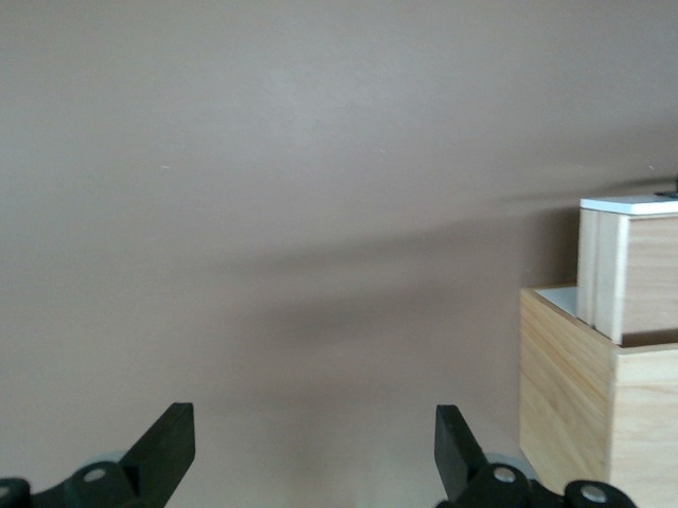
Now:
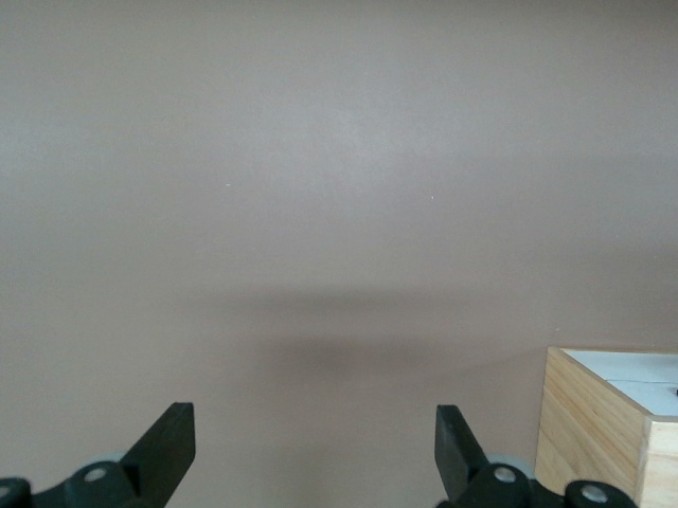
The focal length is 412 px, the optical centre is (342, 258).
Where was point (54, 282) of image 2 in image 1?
[1, 294]
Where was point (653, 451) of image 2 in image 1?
[620, 383]
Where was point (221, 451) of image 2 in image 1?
[209, 435]
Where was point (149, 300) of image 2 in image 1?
[106, 298]
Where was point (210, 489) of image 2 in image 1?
[204, 472]
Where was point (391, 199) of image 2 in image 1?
[339, 158]
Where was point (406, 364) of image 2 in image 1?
[379, 326]
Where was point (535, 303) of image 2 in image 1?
[502, 246]
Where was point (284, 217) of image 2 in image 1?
[230, 193]
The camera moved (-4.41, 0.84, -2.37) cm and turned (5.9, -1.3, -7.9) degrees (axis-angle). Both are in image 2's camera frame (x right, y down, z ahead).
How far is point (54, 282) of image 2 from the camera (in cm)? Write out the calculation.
In image 1: (1, 294)
Lens distortion: small
Without the rotation = (1, 294) rotated by (-5.9, 1.3, 7.9) degrees = (9, 290)
Parallax in x = 9 - 54 = -45 px
Pixels from centre = 9 - 342 = -333 px
Depth = (focal length · move right - pixels from centre · move ahead) / parallax = (412 · (-4.41) - (-333) · (-2.37)) / (-45) = (-1816.92 - 789.21) / (-45) = -2606.13 / (-45) = 57.9 cm
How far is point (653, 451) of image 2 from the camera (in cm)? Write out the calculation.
In image 1: (620, 383)
Lens distortion: small
Without the rotation = (620, 383) rotated by (-5.9, 1.3, 7.9) degrees = (622, 474)
Parallax in x = 622 - 653 = -31 px
Pixels from centre = 622 - 342 = 280 px
Depth = (focal length · move right - pixels from centre · move ahead) / parallax = (412 · (-4.41) - 280 · (-2.37)) / (-31) = (-1816.92 - (-663.6)) / (-31) = -1153.32 / (-31) = 37.2 cm
